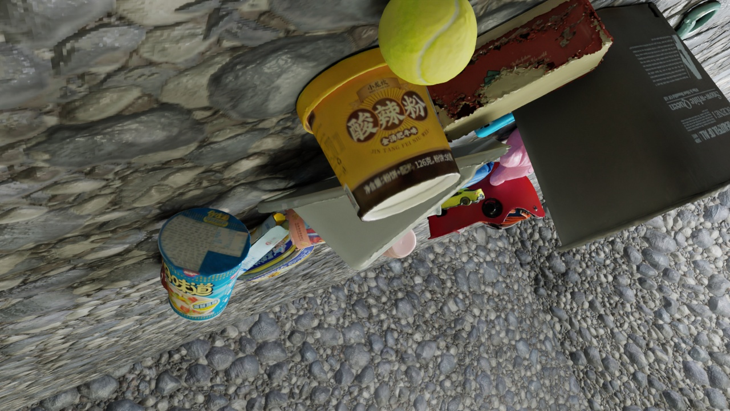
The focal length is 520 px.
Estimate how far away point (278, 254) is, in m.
0.823
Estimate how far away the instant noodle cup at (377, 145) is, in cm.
45.0
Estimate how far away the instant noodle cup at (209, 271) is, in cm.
60.3
